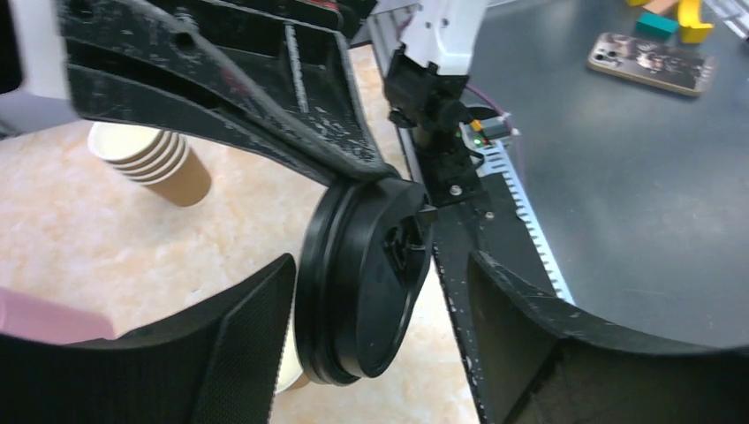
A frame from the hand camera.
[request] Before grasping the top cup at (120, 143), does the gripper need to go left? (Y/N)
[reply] Y
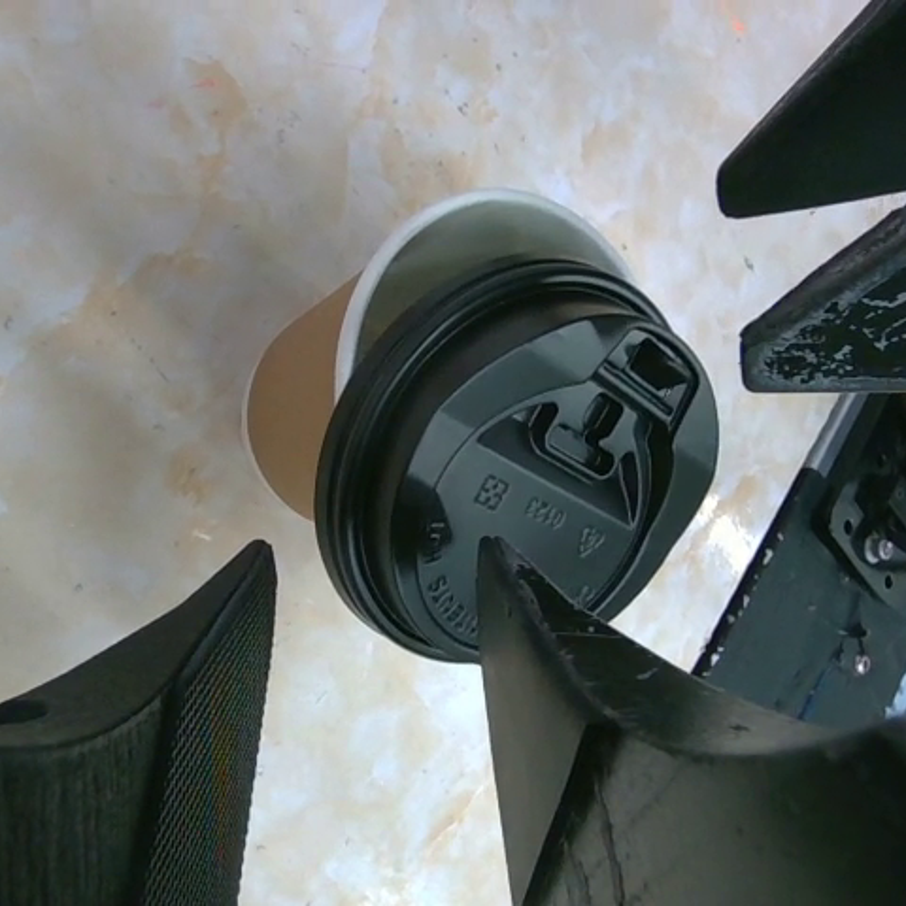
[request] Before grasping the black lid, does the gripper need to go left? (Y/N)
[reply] N
